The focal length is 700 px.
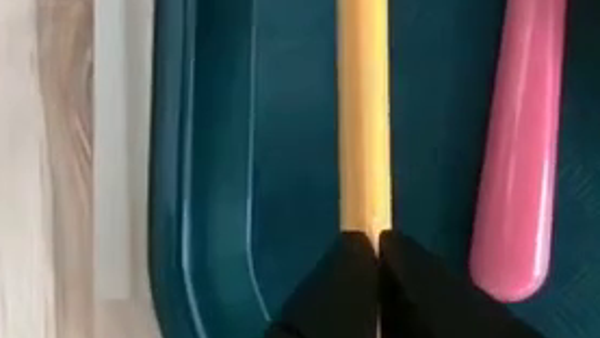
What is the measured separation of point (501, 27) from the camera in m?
0.179

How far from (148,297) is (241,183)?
3.9 centimetres

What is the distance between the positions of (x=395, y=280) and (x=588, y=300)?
0.371ft

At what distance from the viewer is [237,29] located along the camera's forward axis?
0.177 m

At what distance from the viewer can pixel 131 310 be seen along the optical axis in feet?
0.605

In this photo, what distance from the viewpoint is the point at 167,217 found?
0.544 ft

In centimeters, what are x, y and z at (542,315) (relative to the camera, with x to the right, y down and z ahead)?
(6.2, 3.7, 18.0)

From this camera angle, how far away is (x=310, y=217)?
180 mm

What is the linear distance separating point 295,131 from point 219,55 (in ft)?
0.089

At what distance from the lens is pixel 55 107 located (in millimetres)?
184

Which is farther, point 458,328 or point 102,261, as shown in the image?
point 102,261

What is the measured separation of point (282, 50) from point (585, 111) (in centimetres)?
8.0

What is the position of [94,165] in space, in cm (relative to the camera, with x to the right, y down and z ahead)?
(-5.4, -0.1, 18.4)

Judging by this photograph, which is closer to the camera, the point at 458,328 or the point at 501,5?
the point at 458,328

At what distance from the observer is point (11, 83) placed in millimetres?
184

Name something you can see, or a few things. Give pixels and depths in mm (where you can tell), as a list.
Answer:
- pink-handled fork (527, 98): 175 mm
- spoon (362, 55)

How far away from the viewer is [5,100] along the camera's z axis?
18.4 centimetres

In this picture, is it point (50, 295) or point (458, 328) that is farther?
point (50, 295)
